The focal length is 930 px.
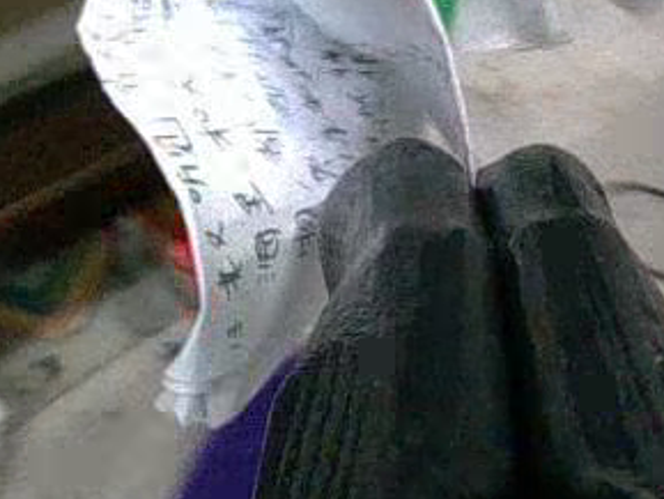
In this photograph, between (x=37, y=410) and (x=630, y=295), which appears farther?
(x=37, y=410)

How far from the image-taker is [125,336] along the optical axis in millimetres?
886

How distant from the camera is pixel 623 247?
0.251 ft

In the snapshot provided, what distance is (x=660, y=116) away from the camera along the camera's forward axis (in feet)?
3.214

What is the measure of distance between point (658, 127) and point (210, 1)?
923 millimetres

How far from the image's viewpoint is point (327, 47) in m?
0.131

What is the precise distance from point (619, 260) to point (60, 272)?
87.0 centimetres

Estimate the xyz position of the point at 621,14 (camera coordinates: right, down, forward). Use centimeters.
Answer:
(33.7, -27.2, 105.4)

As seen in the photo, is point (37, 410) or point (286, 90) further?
point (37, 410)

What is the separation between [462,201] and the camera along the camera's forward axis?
8.6 centimetres

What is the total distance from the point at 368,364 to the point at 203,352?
0.213 ft

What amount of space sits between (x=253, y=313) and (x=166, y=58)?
0.036 metres

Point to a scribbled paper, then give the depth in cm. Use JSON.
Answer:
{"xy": [281, 77], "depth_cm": 12.9}

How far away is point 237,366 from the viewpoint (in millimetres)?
127

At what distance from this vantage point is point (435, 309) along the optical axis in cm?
6.7

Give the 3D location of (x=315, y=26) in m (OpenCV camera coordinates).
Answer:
(-0.002, -0.031, 0.131)

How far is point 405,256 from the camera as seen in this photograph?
0.072 meters
